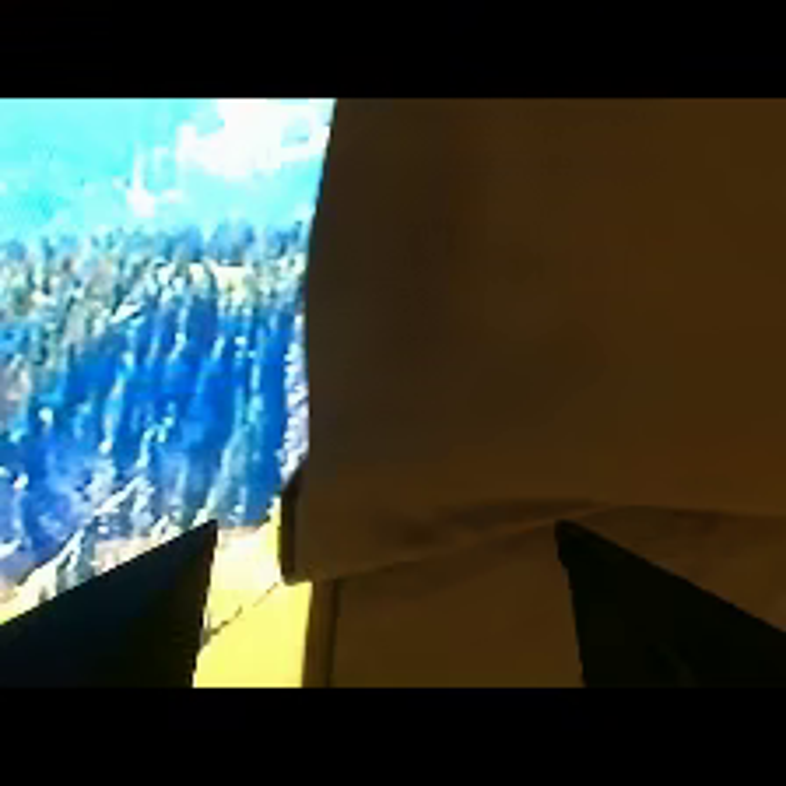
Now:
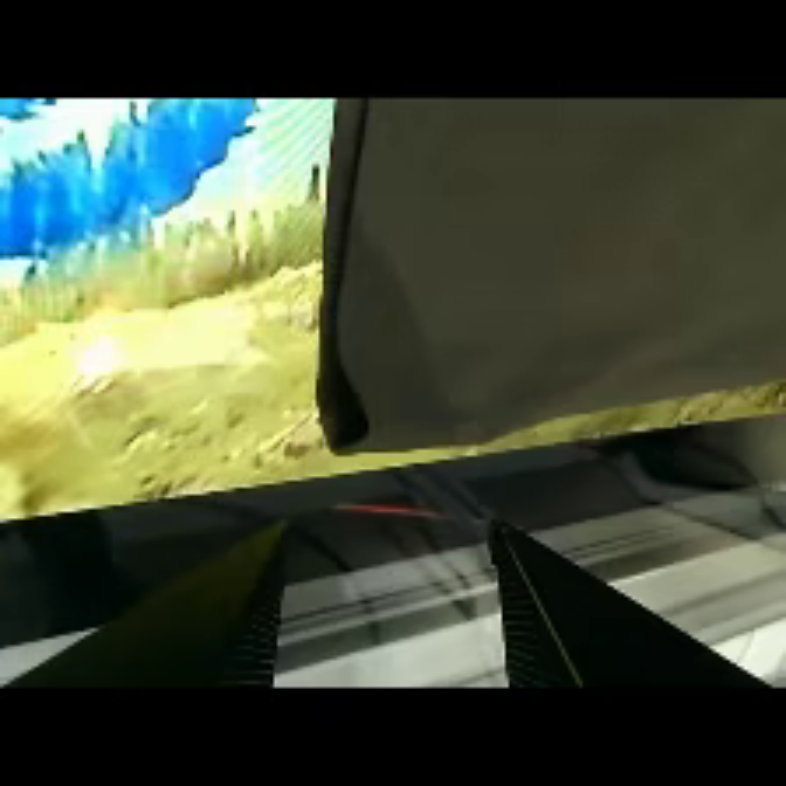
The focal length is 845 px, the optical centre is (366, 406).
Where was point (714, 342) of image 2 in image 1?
out of view
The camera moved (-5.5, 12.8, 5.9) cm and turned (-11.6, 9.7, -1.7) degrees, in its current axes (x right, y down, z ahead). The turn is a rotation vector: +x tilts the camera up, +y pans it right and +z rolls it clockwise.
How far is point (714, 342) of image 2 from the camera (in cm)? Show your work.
Same point in image 1: out of view, so can't triangulate
Depth ≈ 30.7 cm
